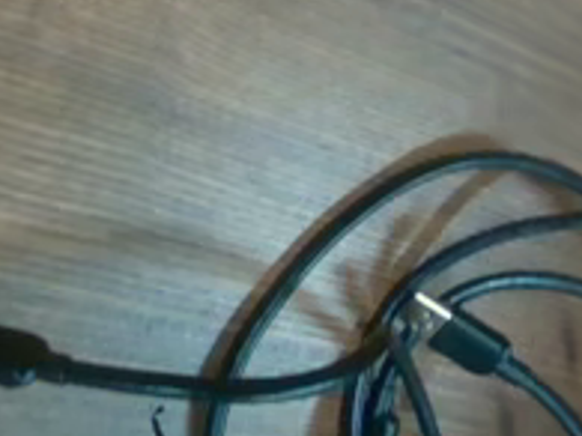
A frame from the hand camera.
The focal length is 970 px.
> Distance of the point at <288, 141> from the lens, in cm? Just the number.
28.5
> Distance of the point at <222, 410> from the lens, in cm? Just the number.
29.1
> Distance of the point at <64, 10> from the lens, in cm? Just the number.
23.0
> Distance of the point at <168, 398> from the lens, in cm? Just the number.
27.9
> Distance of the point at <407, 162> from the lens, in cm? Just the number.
31.6
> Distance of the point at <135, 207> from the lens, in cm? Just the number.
25.7
